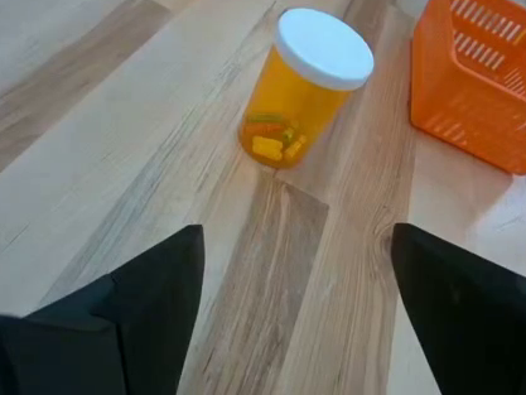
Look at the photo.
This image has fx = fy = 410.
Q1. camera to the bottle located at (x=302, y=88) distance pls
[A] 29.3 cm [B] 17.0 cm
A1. [B] 17.0 cm

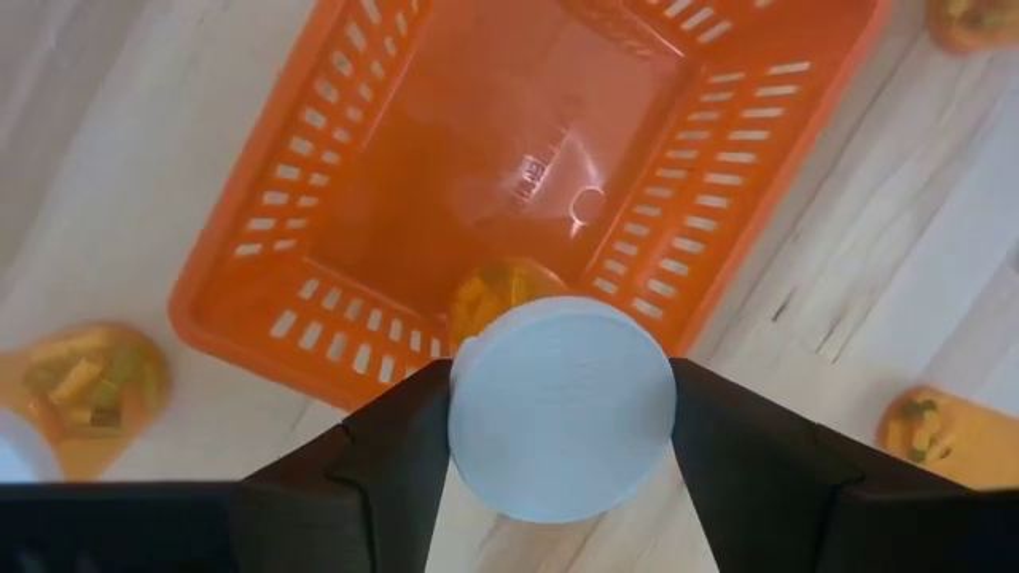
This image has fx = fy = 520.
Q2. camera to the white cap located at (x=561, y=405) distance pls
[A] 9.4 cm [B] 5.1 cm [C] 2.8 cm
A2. [A] 9.4 cm

